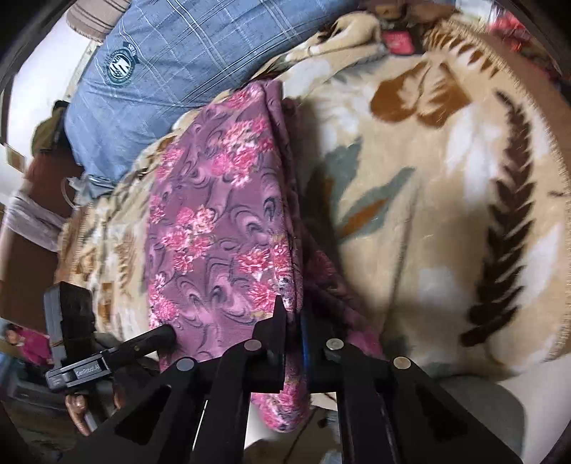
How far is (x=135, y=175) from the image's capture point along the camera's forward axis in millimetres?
477

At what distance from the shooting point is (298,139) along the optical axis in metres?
0.20

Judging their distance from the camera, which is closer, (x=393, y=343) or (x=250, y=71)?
(x=393, y=343)

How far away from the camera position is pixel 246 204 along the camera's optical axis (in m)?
0.14

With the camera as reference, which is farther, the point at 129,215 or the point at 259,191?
the point at 129,215

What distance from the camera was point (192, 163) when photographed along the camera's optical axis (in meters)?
0.18

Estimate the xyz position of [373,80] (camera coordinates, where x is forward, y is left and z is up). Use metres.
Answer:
(0.185, -0.096, 0.186)

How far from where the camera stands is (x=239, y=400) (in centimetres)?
5.0

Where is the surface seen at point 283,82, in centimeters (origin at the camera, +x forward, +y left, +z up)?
(27.4, 0.8, 25.1)

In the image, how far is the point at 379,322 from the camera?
0.426ft

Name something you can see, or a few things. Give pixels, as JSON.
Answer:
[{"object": "blue checked cloth", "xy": [171, 61]}, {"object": "small red label", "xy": [398, 41]}]

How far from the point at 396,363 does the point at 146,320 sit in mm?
337

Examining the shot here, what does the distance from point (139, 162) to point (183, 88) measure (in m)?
0.25

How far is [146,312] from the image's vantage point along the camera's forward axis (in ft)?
0.89

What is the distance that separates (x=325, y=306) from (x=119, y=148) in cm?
74.5

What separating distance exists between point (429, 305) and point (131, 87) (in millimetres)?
713

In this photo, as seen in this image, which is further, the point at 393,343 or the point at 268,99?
the point at 268,99

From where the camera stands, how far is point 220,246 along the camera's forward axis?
0.474 ft
